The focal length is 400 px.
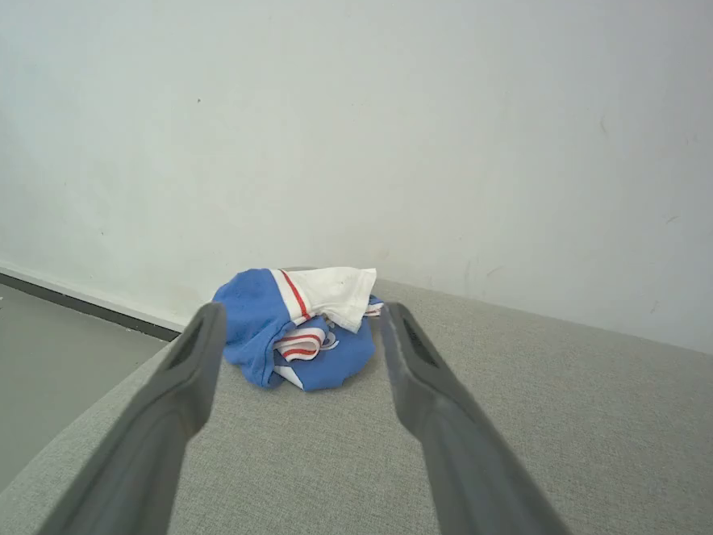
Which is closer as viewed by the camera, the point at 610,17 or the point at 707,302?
the point at 610,17

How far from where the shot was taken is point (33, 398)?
2.559 feet

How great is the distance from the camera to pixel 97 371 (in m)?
0.886

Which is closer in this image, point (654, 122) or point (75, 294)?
point (654, 122)

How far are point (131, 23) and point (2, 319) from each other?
897mm

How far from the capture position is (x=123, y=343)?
39.01 inches

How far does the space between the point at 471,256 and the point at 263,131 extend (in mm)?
420

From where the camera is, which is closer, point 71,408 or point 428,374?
point 428,374

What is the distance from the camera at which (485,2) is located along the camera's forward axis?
0.542 metres

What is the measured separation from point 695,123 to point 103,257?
1170mm

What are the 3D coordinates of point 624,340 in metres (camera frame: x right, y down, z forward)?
(0.297, 0.081, 0.455)

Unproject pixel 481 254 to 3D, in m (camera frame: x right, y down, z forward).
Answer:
(0.203, -0.020, 0.666)

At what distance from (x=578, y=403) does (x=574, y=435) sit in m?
0.041

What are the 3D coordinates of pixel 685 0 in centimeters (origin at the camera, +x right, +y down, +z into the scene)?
(38.6, -31.3, 48.2)

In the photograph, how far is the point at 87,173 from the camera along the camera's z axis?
2.825 feet

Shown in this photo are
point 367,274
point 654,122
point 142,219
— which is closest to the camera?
point 367,274

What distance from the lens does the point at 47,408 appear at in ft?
2.505

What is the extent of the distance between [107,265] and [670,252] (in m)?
1.152

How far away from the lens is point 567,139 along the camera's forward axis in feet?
1.876

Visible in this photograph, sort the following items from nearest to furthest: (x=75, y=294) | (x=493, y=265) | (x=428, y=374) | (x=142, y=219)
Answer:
(x=428, y=374) → (x=493, y=265) → (x=142, y=219) → (x=75, y=294)

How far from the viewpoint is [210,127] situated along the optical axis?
28.63 inches

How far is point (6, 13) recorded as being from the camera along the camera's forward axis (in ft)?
2.497

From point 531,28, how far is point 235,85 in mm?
462
